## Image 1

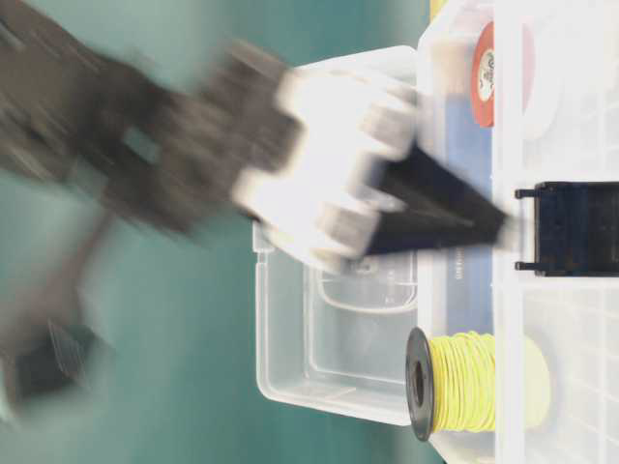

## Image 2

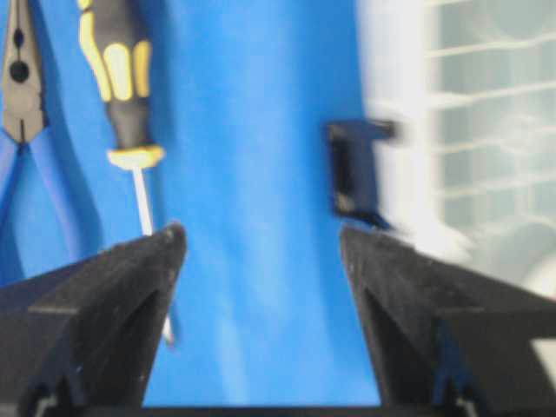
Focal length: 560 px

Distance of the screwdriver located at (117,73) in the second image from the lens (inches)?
9 inches or so.

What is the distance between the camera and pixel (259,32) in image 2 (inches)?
I'd say 10 inches.

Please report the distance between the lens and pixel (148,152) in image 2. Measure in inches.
I'd estimate 9 inches.

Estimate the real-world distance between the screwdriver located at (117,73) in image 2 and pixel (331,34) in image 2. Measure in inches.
approx 4 inches

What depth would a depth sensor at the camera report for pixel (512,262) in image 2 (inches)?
The camera is 12 inches from pixel (512,262) in image 2.

